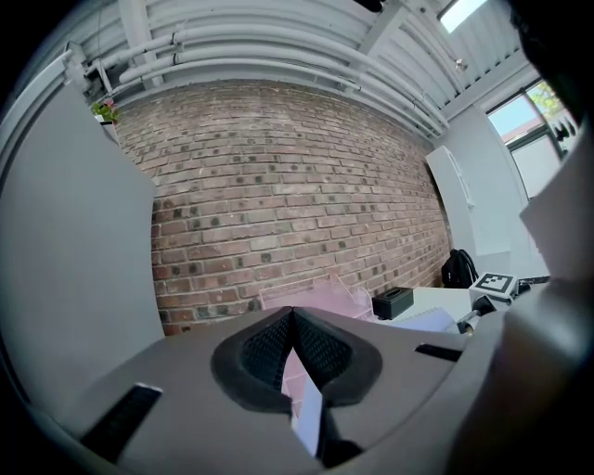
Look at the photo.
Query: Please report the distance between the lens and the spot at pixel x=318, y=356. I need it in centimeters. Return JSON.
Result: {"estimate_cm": 6.4}
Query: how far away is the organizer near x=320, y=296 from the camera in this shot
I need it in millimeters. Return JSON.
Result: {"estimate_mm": 576}
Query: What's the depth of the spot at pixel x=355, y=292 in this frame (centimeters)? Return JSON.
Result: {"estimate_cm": 58.9}
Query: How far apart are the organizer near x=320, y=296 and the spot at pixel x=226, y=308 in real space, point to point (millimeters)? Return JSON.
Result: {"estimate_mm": 386}
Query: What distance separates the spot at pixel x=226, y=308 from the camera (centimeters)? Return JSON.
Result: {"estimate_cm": 47.5}
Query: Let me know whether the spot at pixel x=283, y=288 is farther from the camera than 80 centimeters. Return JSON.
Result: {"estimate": false}
